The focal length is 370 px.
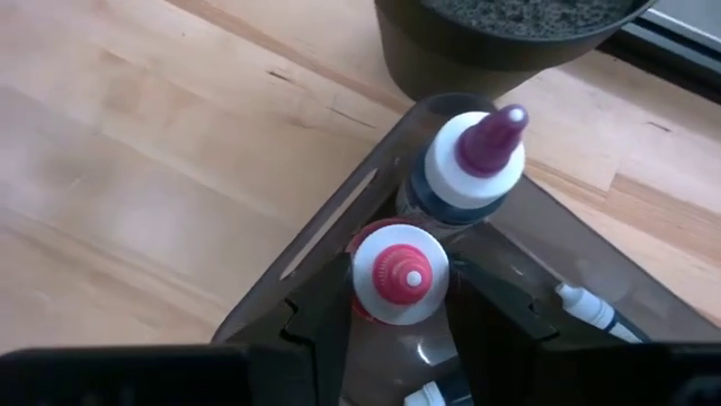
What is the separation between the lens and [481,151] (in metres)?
0.09

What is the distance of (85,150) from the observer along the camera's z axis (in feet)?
0.67

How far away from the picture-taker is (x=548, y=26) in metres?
0.13

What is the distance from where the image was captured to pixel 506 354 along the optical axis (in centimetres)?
6.7

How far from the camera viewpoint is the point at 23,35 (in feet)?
0.70

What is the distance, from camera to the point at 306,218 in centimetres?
20.1

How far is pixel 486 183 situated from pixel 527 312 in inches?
1.70

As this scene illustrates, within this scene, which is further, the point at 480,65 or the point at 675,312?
the point at 675,312

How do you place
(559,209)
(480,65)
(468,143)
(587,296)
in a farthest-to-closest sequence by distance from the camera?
(559,209)
(587,296)
(480,65)
(468,143)

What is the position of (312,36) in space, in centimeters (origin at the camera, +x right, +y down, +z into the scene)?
(-3.2, -10.2, 22.2)

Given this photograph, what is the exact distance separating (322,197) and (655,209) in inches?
7.53

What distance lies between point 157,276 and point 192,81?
11.3 cm

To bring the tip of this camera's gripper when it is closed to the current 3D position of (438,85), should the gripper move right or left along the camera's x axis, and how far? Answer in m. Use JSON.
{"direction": "right", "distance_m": 0.024}

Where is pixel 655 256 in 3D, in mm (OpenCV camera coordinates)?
(164, 30, 204)

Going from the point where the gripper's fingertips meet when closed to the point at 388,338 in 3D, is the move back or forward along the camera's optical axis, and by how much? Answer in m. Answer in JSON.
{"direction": "forward", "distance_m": 0.078}

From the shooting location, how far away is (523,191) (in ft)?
0.68

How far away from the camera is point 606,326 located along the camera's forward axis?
181 millimetres

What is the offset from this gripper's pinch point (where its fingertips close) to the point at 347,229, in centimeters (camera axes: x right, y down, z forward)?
(-2.0, -0.5, 8.6)

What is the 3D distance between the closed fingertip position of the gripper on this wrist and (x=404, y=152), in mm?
48

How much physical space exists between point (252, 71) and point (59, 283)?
0.15m

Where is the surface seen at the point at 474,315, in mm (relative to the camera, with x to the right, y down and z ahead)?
(24, 24, 80)

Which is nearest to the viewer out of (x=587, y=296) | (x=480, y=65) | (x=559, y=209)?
(x=480, y=65)

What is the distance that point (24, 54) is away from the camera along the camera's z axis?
21.3cm

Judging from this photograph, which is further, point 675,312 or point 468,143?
point 675,312

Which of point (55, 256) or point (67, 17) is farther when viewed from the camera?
point (67, 17)

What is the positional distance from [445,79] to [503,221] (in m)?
0.09

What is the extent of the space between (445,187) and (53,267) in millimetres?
211
